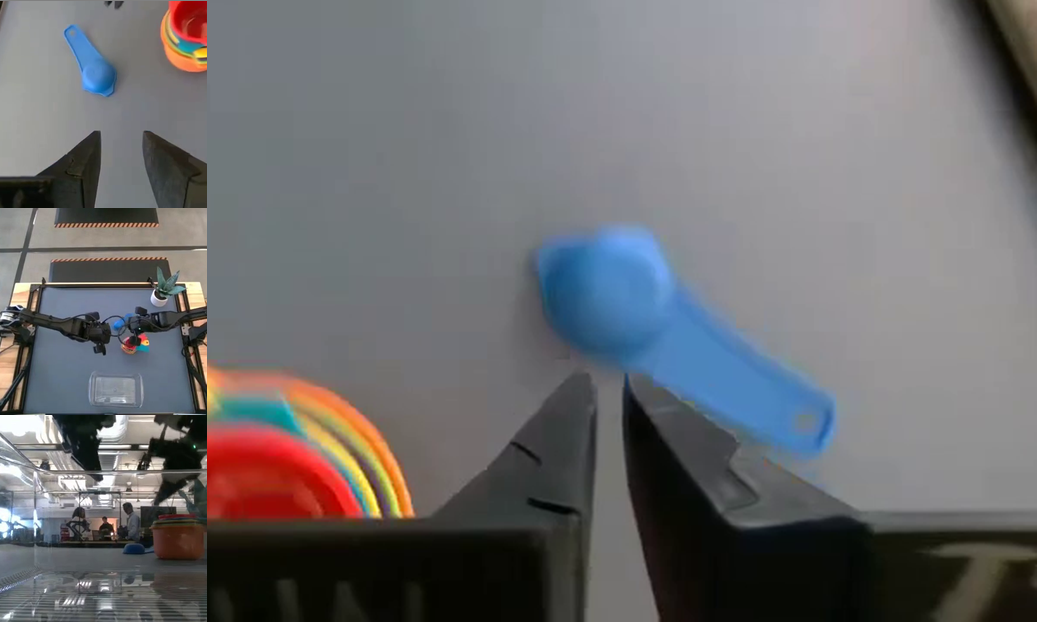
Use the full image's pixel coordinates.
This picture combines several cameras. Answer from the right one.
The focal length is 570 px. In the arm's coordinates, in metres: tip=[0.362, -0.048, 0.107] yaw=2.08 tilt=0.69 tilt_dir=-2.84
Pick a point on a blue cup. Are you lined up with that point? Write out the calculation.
Blue cup: at (612, 295)
Spot straight below the gripper: (547, 449)
Error right in the image ~ 0.022 m
Error up in the image ~ 0.056 m
Image right, in the arm's axes = (cos(yaw), sin(yaw)) = (cos(2.08), sin(2.08)) = (-0.487, 0.873)
Image up, in the arm's axes = (-sin(yaw), cos(yaw)) = (-0.873, -0.487)
Move = error right * image right + error up * image up = 0.022 * (-0.487, 0.873) + 0.056 * (-0.873, -0.487) = (-0.060, -0.008) m
New position = tip + move = (0.362, -0.048) + (-0.060, -0.008) = (0.302, -0.056) m
Distance to move = sqrt((-0.060)**2 + (-0.008)**2) = 0.061 m
Lined up (within 0.02 m)? 0.061 >= 0.02, so no
